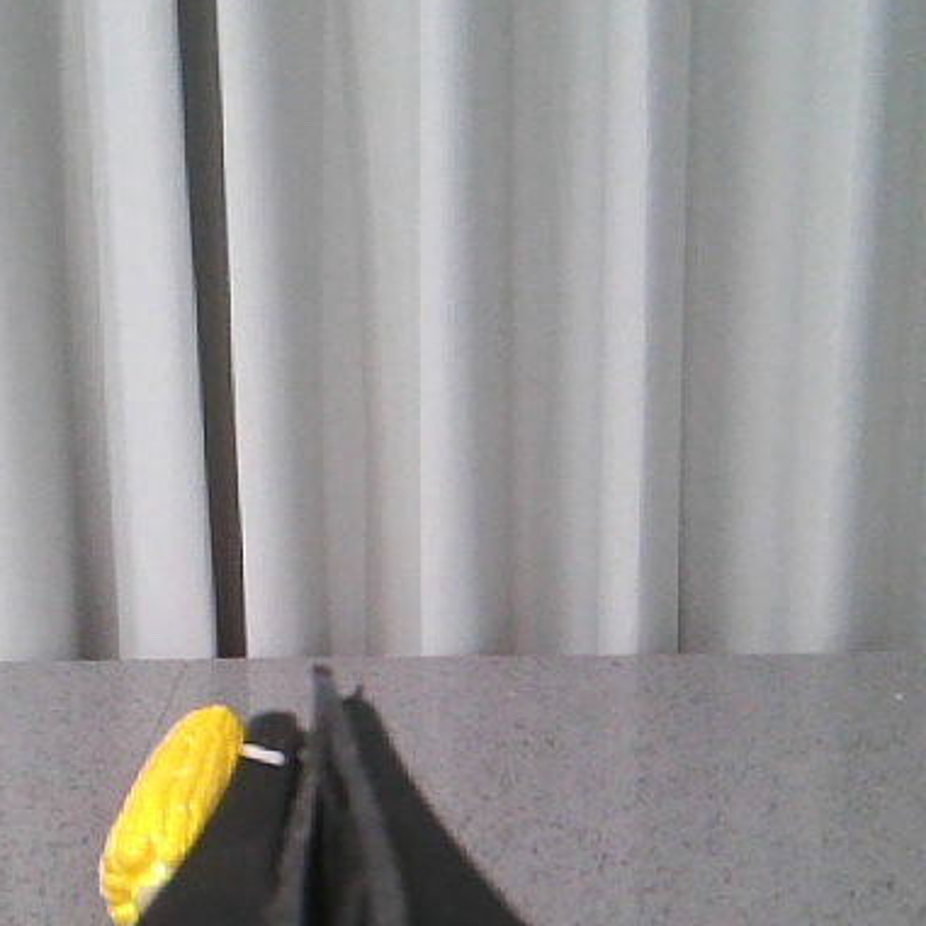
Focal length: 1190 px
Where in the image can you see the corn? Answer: (x=164, y=817)
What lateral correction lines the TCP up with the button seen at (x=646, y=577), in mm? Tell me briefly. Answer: The camera can't see the button from here.
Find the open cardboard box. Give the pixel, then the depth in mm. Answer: I can't see the open cardboard box here.
